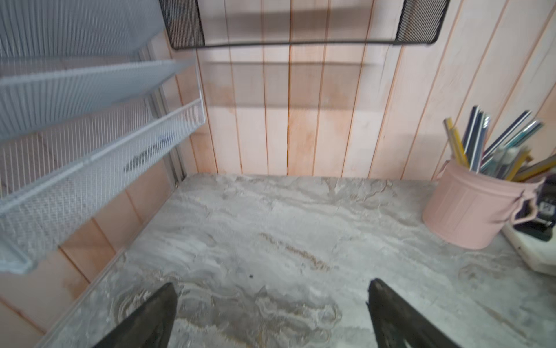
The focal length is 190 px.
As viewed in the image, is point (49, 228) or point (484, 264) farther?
point (484, 264)

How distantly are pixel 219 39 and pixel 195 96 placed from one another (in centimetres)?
11.7

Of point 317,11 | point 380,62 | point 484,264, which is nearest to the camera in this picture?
point 484,264

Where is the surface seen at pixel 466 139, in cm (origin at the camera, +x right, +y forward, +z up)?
(29.1, 29.2, 5.4)

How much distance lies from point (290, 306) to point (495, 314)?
237mm

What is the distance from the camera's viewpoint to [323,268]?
274mm

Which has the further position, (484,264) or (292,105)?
(292,105)

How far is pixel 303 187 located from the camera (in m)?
0.429

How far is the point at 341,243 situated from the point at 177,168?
402mm

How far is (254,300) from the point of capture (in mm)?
244

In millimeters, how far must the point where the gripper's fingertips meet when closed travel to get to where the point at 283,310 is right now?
170

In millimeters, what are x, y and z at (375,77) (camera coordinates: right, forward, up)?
(197, 376, 181)

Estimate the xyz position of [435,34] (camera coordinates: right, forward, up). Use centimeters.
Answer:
(18.0, 21.5, 14.9)

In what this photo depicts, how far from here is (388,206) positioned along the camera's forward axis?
0.375 meters

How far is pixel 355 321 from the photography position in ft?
0.730

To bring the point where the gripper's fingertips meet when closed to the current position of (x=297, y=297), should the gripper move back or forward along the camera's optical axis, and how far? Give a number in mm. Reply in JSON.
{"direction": "forward", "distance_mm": 150}

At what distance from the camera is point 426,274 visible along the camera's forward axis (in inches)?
10.41

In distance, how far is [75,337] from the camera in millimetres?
216

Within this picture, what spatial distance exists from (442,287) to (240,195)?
0.343 meters

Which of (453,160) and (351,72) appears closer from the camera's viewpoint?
(453,160)

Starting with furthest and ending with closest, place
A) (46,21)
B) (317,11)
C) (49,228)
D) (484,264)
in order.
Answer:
(317,11), (484,264), (46,21), (49,228)

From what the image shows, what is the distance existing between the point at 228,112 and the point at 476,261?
48.8 cm

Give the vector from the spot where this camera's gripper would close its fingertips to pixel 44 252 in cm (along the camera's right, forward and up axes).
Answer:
(-17.0, 4.9, -0.1)

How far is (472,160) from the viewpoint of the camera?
0.914 feet

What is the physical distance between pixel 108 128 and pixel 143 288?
244 millimetres

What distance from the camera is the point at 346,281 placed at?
25.9 cm

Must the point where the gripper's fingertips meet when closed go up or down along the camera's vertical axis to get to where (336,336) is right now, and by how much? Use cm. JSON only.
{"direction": "down", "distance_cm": 11.1}
